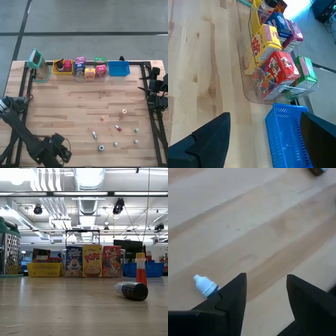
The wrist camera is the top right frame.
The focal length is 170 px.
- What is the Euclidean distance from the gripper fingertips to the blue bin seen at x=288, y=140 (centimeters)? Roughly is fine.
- The blue bin seen at x=288, y=140 sits 35 centimeters from the gripper's fingertips.
